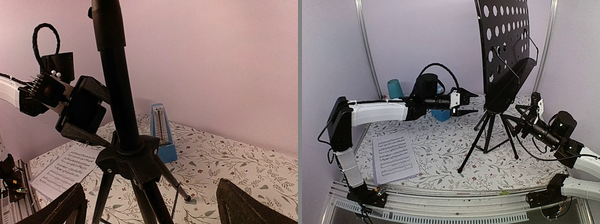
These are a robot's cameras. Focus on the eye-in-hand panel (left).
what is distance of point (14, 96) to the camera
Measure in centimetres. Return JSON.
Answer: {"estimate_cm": 26.5}
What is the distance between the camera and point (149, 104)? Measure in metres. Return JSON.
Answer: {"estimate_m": 0.907}
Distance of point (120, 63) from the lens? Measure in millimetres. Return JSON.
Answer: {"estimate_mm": 105}
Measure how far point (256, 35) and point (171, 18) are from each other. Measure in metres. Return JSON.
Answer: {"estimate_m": 0.368}
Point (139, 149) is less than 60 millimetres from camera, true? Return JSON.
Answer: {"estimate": false}
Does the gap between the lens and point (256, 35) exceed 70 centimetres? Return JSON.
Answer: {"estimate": false}
